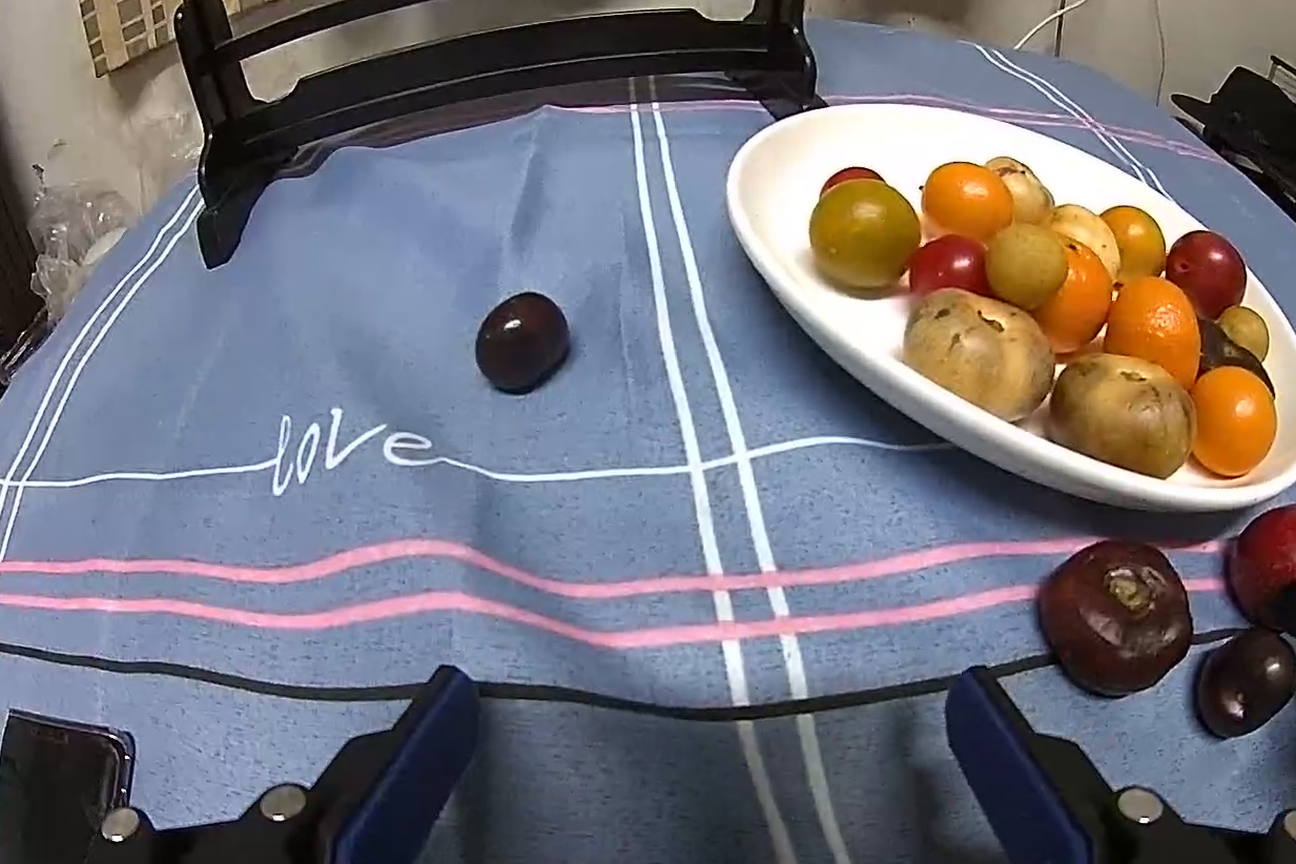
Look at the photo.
Between the lone dark plum at column 521, row 342 and the round painted screen at column 500, row 48, which is nearer the lens?
1) the lone dark plum
2) the round painted screen
1

Let's figure out how wide the lone dark plum at column 521, row 342 is.
1) 22.5 centimeters
2) 6.0 centimeters
3) 3.1 centimeters
4) 11.6 centimeters
3

How far does the round painted screen at column 500, row 48 sit from the lone dark plum at column 521, row 342?
1) 39.5 centimeters
2) 24.4 centimeters
3) 15.0 centimeters
2

